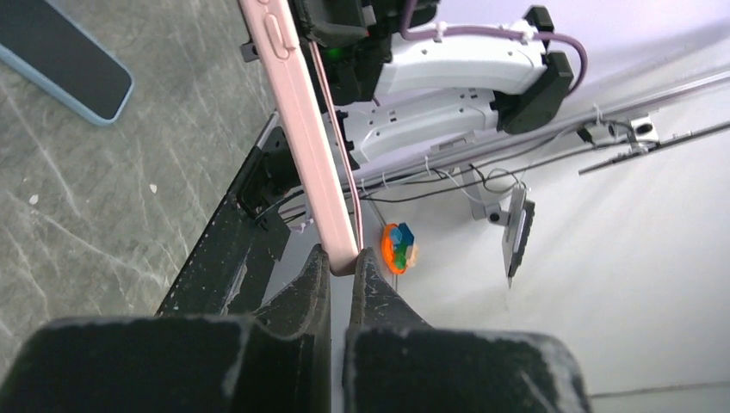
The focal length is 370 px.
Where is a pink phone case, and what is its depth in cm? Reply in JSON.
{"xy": [269, 21], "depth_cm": 9.6}
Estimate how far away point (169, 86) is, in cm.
43.3
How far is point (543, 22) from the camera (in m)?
0.387
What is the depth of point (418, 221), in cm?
119.6
